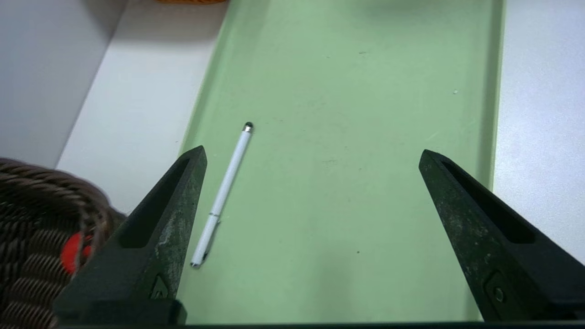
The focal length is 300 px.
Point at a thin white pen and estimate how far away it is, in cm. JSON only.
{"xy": [202, 249], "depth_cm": 25.8}
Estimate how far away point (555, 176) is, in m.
0.214
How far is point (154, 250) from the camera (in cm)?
7.3
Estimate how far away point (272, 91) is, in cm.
29.2
